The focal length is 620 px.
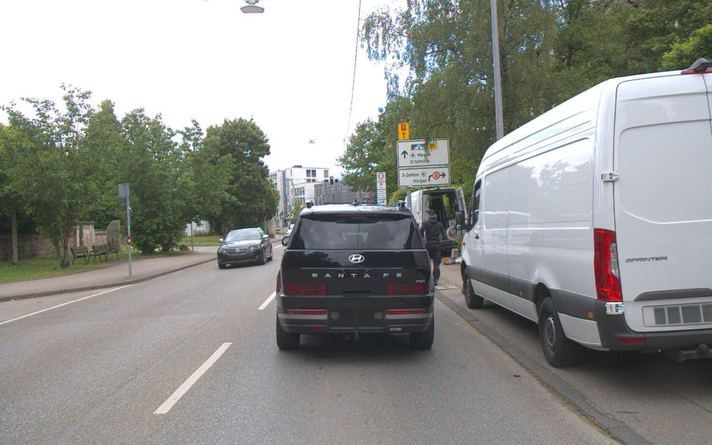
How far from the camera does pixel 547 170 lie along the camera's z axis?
21.4ft

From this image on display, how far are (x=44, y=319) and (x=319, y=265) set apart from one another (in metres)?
7.23

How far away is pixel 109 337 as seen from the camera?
29.1ft

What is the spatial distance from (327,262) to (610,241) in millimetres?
2855

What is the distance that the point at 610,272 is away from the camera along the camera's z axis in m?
5.18

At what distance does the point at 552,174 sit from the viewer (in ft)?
21.0

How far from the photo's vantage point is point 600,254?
521cm

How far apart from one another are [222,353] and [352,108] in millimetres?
20780

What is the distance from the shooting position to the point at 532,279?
23.6 feet

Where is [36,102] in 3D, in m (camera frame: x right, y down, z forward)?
(-11.26, -4.02, 22.03)

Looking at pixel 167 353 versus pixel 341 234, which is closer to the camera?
pixel 167 353

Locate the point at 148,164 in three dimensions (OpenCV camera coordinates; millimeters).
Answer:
(-10909, -2890, 32809)

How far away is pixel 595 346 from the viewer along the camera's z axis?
5734 millimetres

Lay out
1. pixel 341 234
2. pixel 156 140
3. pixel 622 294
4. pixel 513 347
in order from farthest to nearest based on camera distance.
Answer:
pixel 156 140, pixel 341 234, pixel 513 347, pixel 622 294

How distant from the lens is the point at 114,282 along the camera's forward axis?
19180mm

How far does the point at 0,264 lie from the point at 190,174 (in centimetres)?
1044

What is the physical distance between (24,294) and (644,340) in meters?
15.5

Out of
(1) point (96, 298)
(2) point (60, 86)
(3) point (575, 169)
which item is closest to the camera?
(3) point (575, 169)

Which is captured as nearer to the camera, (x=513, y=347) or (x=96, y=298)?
(x=513, y=347)

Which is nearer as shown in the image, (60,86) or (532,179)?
(532,179)

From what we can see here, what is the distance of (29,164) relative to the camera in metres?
22.0

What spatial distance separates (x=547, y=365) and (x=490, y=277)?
2.79m

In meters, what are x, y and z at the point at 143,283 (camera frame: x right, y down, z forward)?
(-6.70, 1.82, 19.70)
